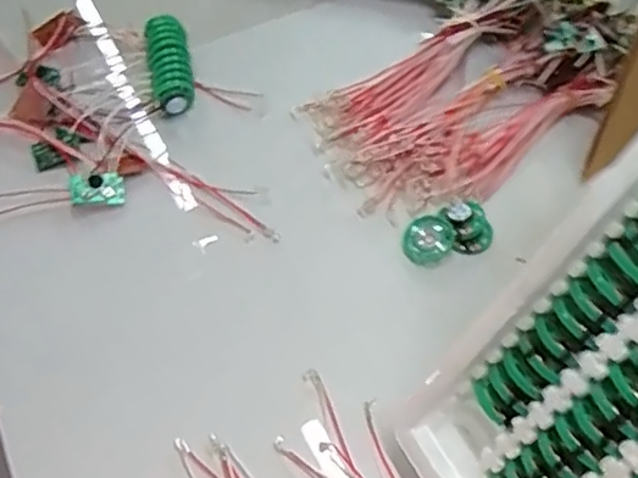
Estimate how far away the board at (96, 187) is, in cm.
41.9
